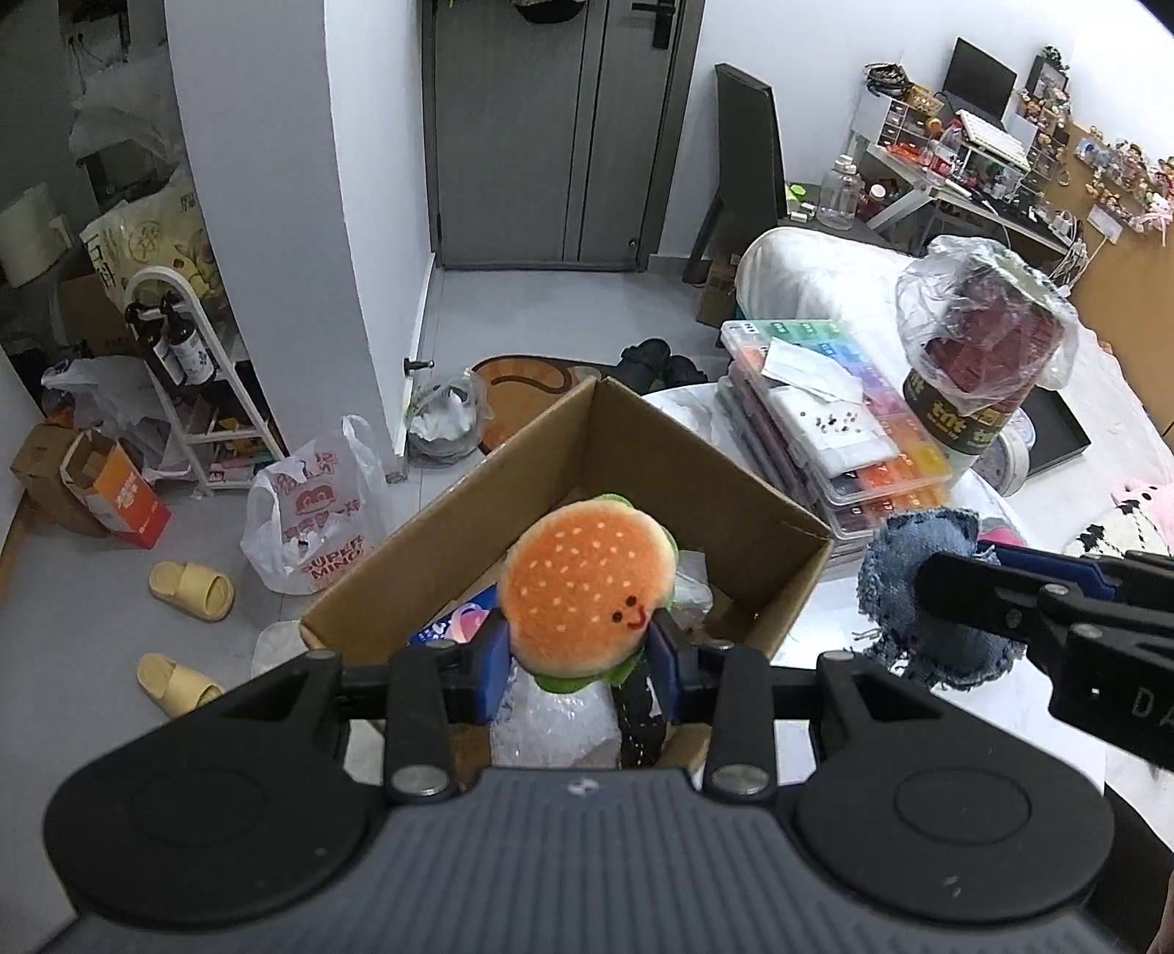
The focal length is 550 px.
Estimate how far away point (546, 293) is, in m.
1.723
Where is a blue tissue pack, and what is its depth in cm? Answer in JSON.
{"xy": [456, 624], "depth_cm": 26.8}
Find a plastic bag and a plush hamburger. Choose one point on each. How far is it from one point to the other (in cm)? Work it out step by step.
Plastic bag: pixel (316, 514), depth: about 89.7 cm
Plush hamburger: pixel (588, 584), depth: about 14.6 cm
Difference in the image plane: about 47.4 cm
Depth difference = 89.7 - 14.6 = 75.1 cm
Total distance = sqrt(difference in the image plane^2 + depth difference^2) = sqrt(47.4^2 + 75.1^2) = 88.8 cm
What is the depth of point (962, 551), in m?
0.140
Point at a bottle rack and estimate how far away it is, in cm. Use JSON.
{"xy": [191, 382], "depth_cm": 82.0}
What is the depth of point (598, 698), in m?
0.247
